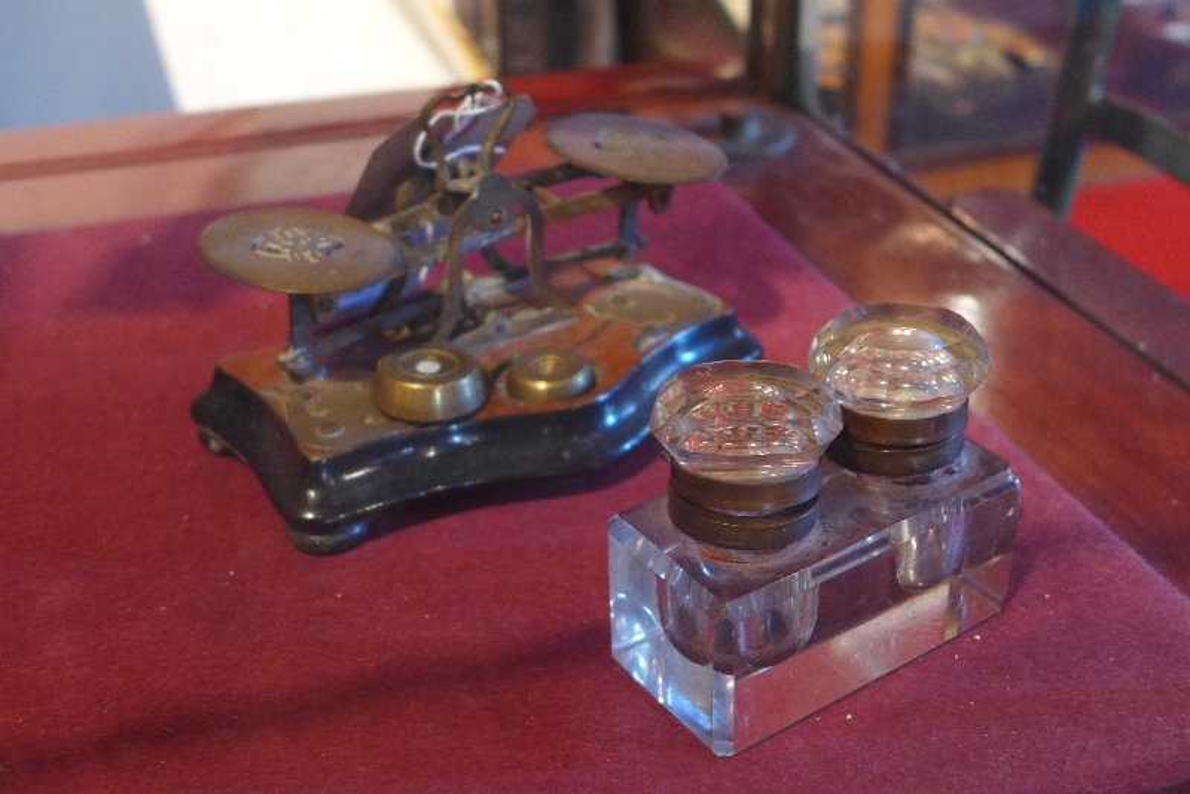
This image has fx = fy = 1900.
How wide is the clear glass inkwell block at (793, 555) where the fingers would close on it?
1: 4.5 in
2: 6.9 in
1: 4.5 in
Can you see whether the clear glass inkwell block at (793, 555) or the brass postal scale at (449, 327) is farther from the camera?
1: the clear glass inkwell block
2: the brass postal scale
2: the brass postal scale
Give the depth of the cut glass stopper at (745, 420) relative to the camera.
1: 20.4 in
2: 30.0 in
1: 20.4 in
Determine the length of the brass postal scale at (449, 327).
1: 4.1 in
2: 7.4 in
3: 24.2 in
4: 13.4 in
2: 7.4 in
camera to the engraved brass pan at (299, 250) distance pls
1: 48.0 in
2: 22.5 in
2: 22.5 in
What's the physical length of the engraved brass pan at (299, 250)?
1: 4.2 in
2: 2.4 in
2: 2.4 in
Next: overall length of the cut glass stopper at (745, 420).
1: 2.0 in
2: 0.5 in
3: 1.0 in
1: 2.0 in
